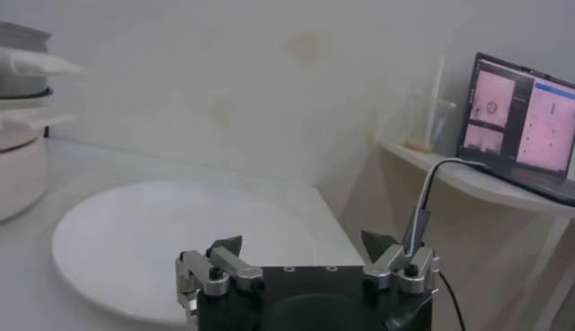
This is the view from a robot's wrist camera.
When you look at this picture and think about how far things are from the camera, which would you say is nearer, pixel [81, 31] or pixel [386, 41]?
pixel [81, 31]

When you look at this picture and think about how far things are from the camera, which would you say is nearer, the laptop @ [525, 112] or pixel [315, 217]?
pixel [315, 217]

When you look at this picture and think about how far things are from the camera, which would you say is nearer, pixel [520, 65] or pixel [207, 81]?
pixel [207, 81]

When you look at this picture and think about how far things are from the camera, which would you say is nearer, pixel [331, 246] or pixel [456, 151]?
pixel [331, 246]

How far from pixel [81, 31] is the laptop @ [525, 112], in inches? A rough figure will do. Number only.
41

